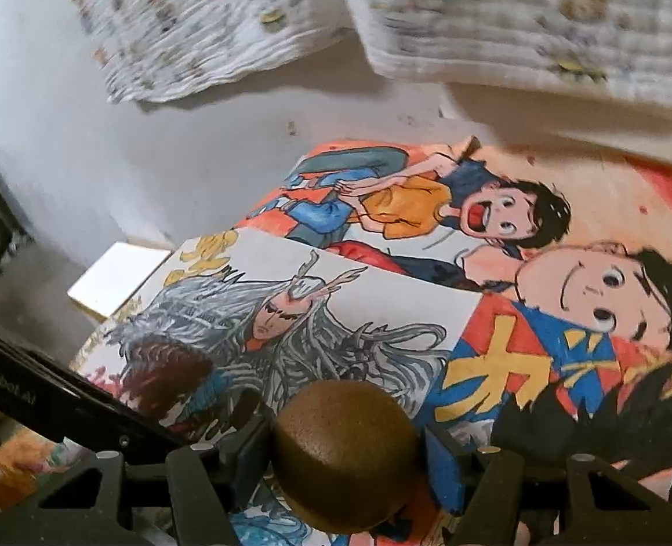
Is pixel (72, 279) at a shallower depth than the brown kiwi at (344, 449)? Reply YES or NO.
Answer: NO.
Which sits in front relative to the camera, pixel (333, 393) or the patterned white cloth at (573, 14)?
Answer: Closer: pixel (333, 393)
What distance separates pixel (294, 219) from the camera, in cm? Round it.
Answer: About 35 cm from the camera.
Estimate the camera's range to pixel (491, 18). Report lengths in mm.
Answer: Maybe 218 mm.
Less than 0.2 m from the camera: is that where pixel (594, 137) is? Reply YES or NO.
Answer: NO.
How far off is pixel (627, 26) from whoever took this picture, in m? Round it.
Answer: The depth is 0.18 m.
